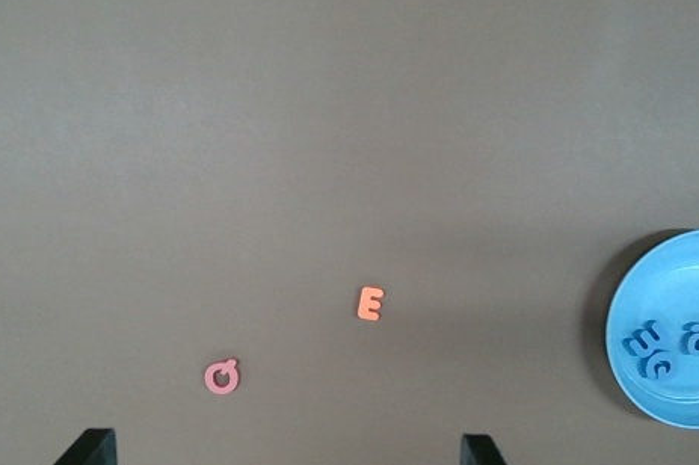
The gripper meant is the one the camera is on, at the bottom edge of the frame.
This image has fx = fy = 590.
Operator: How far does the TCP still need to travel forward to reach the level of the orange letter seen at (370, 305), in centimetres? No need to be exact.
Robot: Something like 40 cm.
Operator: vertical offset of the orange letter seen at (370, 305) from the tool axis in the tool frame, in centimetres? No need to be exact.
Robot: The gripper should go 4 cm down.
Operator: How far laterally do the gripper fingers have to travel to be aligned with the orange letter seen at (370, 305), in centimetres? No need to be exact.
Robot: My estimate is 5 cm right.
